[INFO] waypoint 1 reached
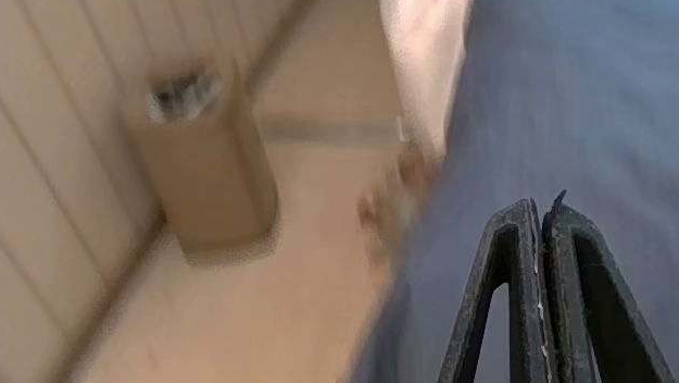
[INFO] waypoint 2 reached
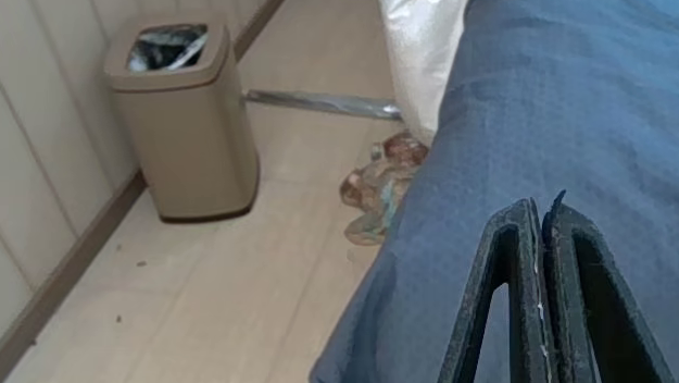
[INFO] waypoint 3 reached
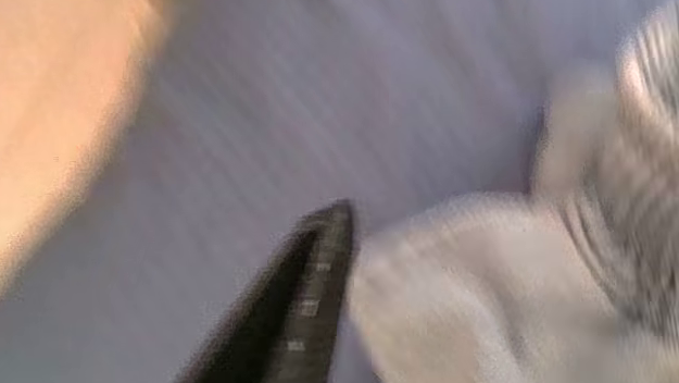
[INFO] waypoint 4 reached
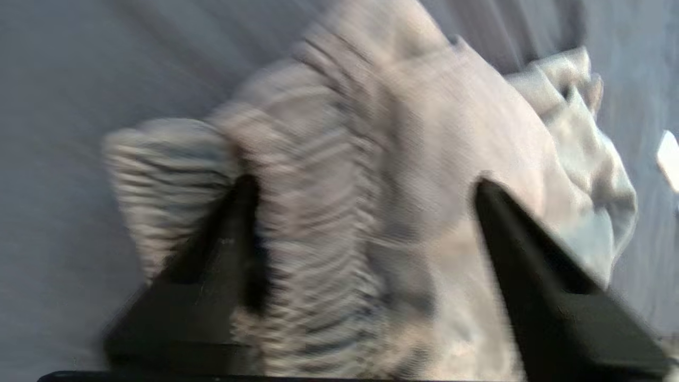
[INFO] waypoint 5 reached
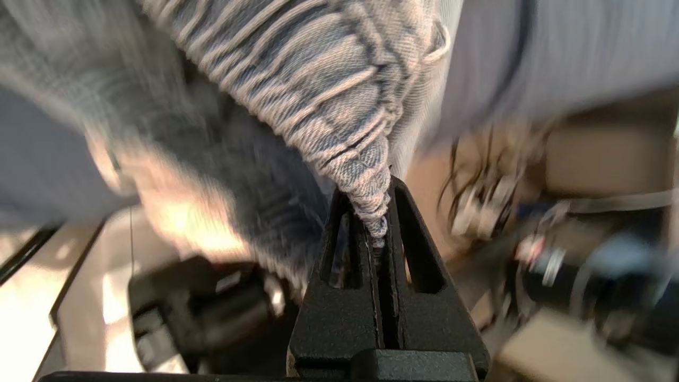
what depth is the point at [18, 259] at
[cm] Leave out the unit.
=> 59.0
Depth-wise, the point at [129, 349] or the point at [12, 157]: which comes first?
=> point at [12, 157]
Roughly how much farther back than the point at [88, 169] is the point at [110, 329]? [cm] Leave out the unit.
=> 29.4
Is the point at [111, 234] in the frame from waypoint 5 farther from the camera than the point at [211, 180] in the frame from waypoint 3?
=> Yes.
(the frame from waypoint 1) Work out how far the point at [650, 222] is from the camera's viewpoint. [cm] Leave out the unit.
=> 38.6
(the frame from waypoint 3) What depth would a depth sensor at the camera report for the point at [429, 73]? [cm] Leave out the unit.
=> 32.5
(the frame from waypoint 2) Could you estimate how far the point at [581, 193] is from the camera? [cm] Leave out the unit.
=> 40.1
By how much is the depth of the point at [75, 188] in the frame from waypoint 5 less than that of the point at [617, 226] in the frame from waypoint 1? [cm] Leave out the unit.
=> 16.7
